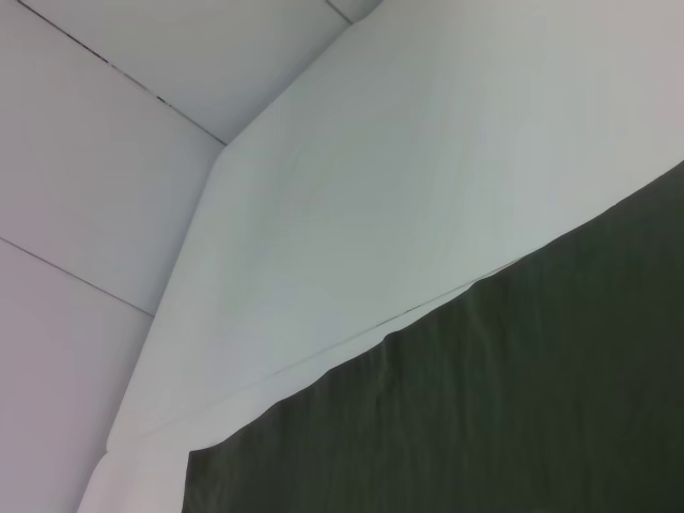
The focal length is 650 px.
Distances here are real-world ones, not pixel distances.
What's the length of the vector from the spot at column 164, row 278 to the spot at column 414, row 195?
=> 25.2 inches
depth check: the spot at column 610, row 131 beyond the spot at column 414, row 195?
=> no
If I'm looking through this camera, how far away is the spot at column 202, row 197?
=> It's about 46.4 inches away.
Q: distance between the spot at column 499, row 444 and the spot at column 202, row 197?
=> I get 36.2 inches.
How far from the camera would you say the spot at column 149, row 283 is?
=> The camera is 42.0 inches from the spot at column 149, row 283.
